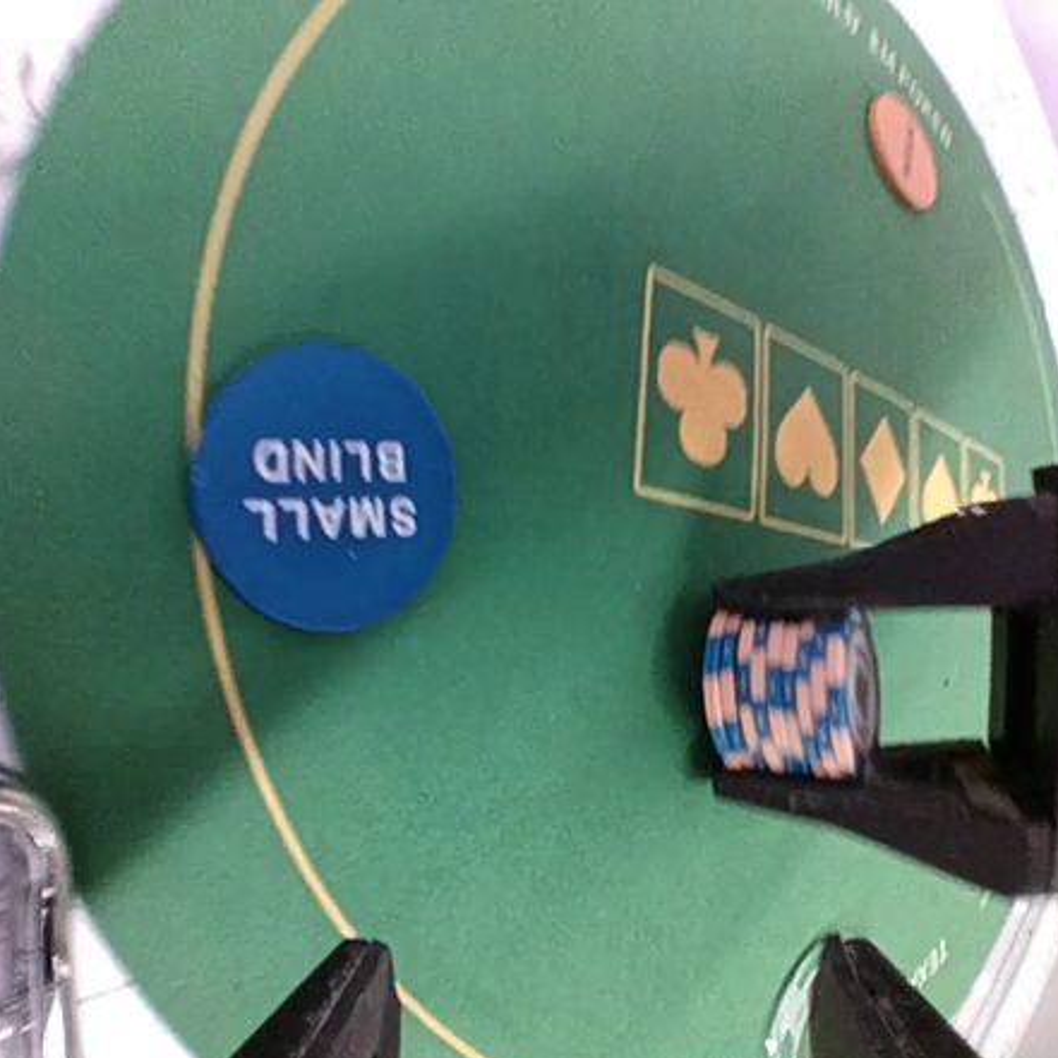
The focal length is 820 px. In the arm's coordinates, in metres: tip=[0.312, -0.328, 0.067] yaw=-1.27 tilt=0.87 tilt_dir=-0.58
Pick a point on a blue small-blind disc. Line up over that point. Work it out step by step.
Blue small-blind disc: pixel (325, 461)
Spot straight below the gripper: (384, 866)
Offset right in the picture ≈ -0.013 m
Offset up in the picture ≈ 0.071 m
Picture right, in the arm's axes = (cos(yaw), sin(yaw)) = (cos(-1.27), sin(-1.27)) = (0.296, -0.955)
Picture up, in the arm's axes = (-sin(yaw), cos(yaw)) = (0.955, 0.296)
Move = offset right · picture right + offset up · picture up = -0.013 · (0.296, -0.955) + 0.071 · (0.955, 0.296) = (0.064, 0.033) m
New position = tip + move = (0.312, -0.328) + (0.064, 0.033) = (0.376, -0.295) m
Distance to move = √(0.064² + 0.033²) = 0.072 m
Lined up before moving (within 0.02 m)? 0.072 ≥ 0.02, so no
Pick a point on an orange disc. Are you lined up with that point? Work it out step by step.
Orange disc: pixel (900, 142)
Spot straight below the gripper: (384, 866)
Offset right in the picture ≈ 0.201 m
Offset up in the picture ≈ 0.228 m
Picture right, in the arm's axes = (cos(yaw), sin(yaw)) = (cos(-1.27), sin(-1.27)) = (0.296, -0.955)
Picture up, in the arm's axes = (-sin(yaw), cos(yaw)) = (0.955, 0.296)
Move = offset right · picture right + offset up · picture up = 0.201 · (0.296, -0.955) + 0.228 · (0.955, 0.296) = (0.277, -0.124) m
New position = tip + move = (0.312, -0.328) + (0.277, -0.124) = (0.589, -0.452) m
Distance to move = √(0.277² + (-0.124)²) = 0.303 m
Lined up (within 0.02 m)? 0.303 ≥ 0.02, so no
